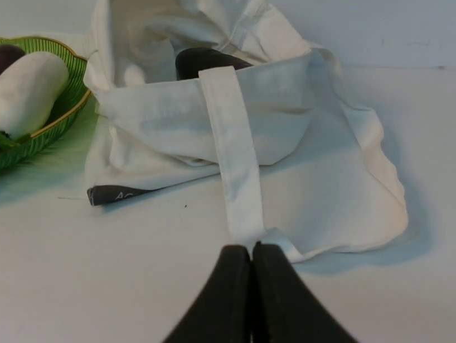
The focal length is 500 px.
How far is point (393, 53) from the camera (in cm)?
55.2
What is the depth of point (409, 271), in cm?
10.6
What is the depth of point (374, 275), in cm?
31.3
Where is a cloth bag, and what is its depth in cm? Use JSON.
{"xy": [222, 123], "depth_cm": 32.7}
